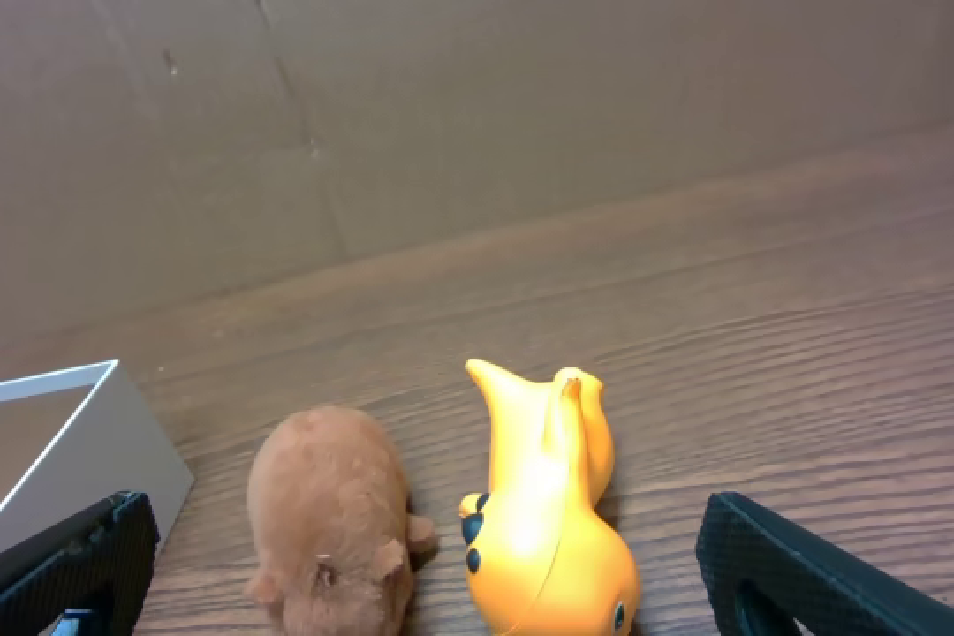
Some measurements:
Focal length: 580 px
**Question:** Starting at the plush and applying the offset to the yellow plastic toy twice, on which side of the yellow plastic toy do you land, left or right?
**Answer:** right

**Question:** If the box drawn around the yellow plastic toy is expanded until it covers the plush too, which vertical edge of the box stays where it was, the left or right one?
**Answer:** right

